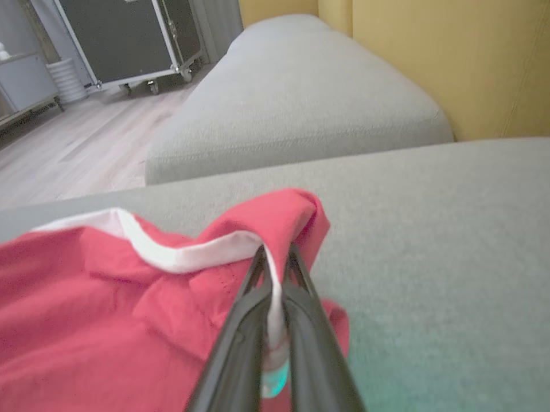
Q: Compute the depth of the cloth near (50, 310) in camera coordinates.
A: 0.152 meters
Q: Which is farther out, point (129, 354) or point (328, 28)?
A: Point (328, 28)
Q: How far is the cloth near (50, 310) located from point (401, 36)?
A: 0.871 meters
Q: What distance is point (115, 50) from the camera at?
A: 2.203 meters
